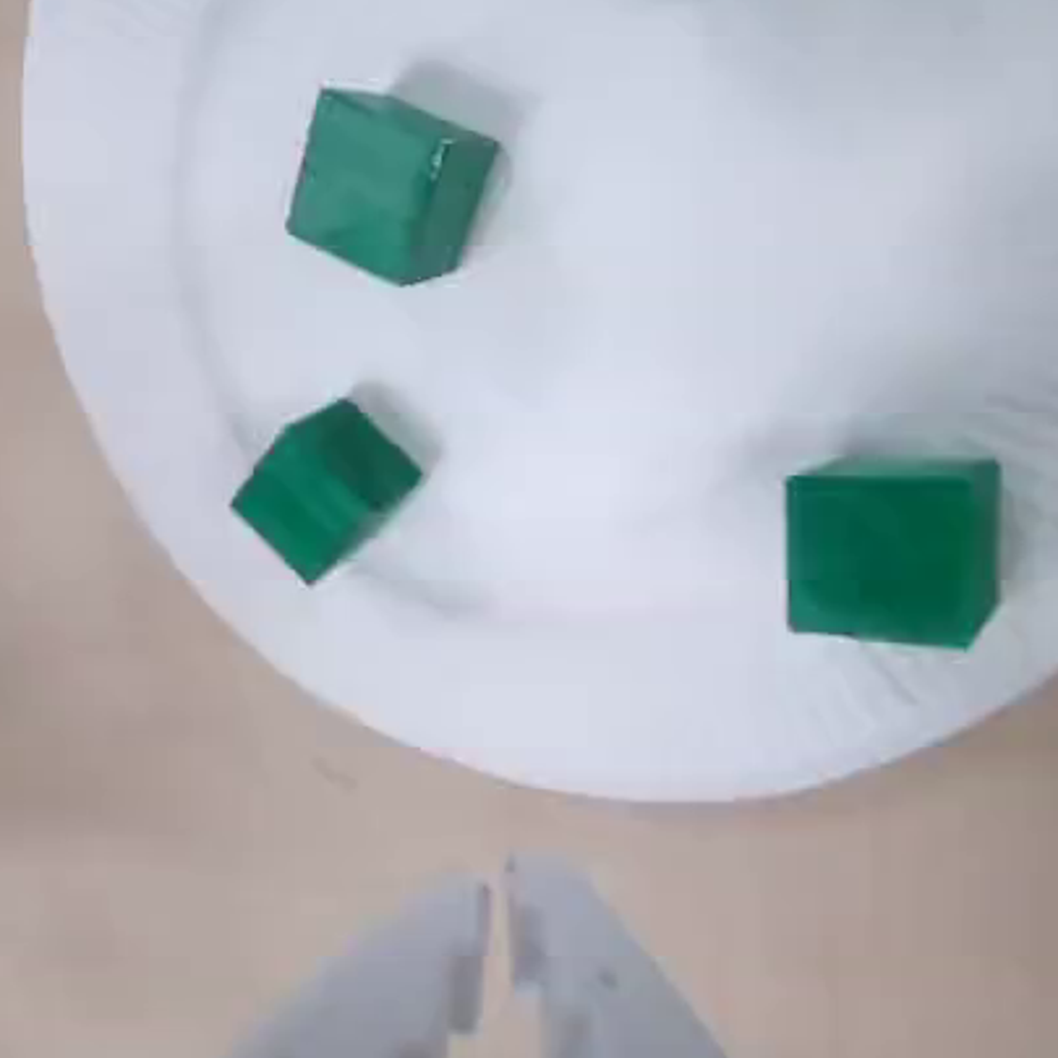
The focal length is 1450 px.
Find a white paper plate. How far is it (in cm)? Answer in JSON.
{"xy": [860, 197], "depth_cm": 17.3}
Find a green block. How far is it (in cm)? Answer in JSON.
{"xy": [390, 189], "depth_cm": 18.6}
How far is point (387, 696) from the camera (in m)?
0.247
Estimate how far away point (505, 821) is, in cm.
25.3
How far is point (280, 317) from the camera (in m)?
0.229
